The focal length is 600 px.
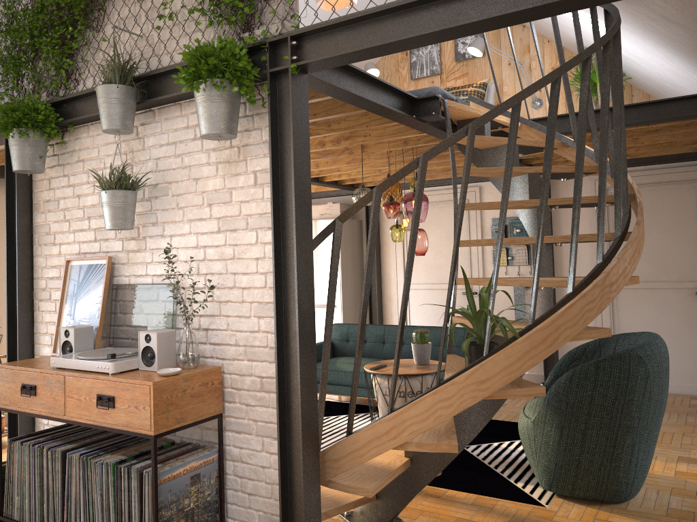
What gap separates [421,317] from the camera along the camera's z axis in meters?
7.62

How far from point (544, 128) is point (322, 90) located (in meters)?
1.99

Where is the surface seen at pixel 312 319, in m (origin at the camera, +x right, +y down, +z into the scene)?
(-0.16, 0.38, 2.77)

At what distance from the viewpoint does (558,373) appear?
13.7ft

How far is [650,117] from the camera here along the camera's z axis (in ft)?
13.8

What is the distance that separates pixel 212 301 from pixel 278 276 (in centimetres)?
51

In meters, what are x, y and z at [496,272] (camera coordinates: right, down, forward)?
(0.66, 0.17, 2.68)

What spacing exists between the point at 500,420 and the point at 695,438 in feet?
4.94

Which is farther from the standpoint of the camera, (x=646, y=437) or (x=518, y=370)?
(x=646, y=437)

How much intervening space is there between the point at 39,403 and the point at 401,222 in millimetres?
3060

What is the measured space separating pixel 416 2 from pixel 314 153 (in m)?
3.07

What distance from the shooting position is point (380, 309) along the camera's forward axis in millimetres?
7864

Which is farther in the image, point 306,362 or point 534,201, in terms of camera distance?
point 534,201

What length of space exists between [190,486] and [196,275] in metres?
1.02

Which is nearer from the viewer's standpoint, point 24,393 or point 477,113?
point 24,393

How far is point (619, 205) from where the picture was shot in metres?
3.07

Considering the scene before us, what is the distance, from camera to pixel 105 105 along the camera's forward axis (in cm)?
315

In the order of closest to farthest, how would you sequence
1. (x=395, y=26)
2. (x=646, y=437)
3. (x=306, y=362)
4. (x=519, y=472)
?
1. (x=395, y=26)
2. (x=306, y=362)
3. (x=646, y=437)
4. (x=519, y=472)

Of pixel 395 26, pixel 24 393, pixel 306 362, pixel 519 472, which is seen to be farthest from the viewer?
pixel 519 472

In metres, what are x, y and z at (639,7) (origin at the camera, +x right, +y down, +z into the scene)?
(1.72, -1.35, 3.56)

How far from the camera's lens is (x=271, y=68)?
2.80 meters

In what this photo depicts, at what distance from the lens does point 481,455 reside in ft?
14.5

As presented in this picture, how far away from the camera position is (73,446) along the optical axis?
10.1ft
